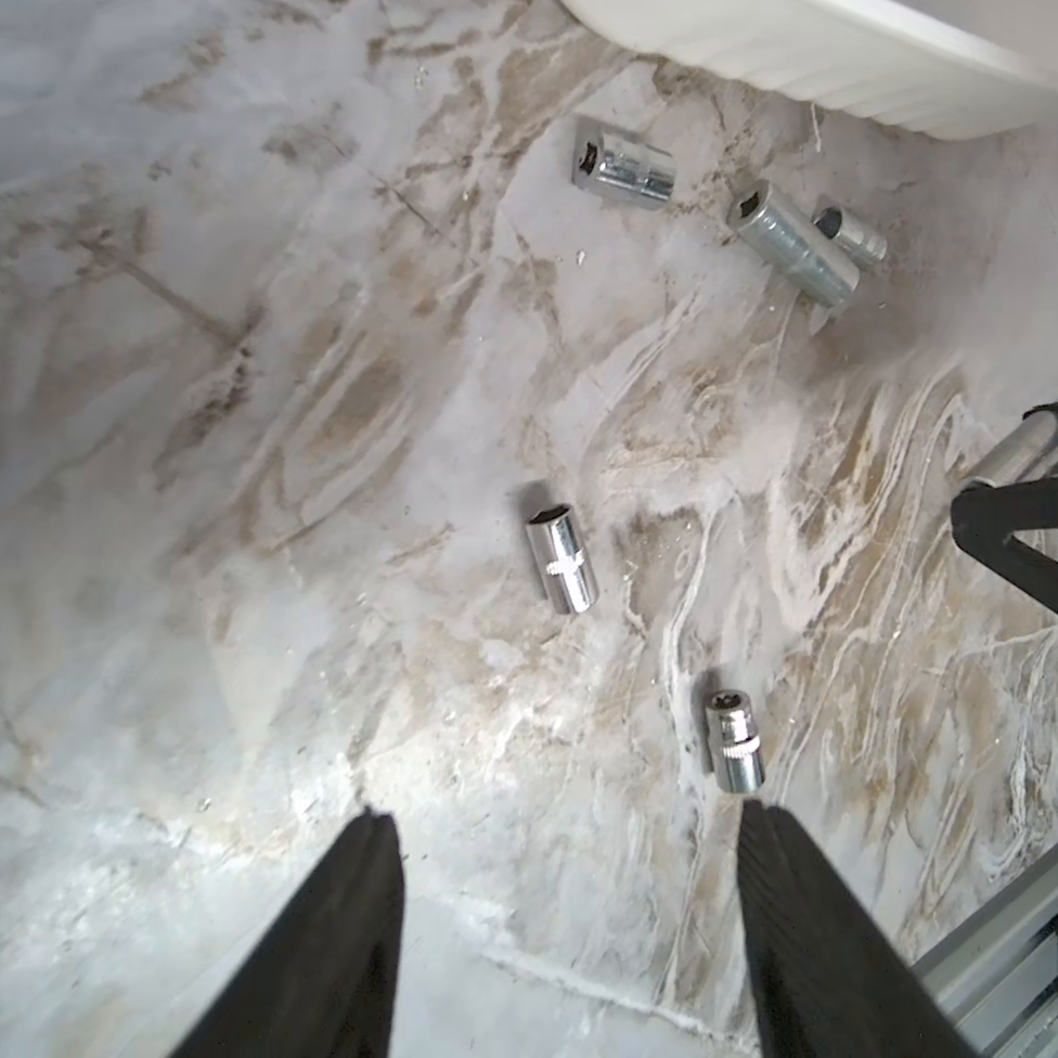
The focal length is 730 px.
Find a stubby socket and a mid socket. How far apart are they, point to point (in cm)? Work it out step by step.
Stubby socket: at (626, 168), depth ≈ 19.5 cm
Mid socket: at (559, 562), depth ≈ 18.8 cm
Difference in the image plane ≈ 9.9 cm
Depth difference = 19.5 − 18.8 = 0.7 cm
Distance = √(difference in the image plane² + depth difference²) = √(9.9² + 0.7²) = 9.9 cm
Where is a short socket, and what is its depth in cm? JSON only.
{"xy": [853, 236], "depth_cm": 24.2}
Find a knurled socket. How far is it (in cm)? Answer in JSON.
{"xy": [734, 749], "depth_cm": 21.9}
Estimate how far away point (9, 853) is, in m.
0.14
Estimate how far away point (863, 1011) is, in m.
0.06
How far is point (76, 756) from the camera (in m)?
0.14
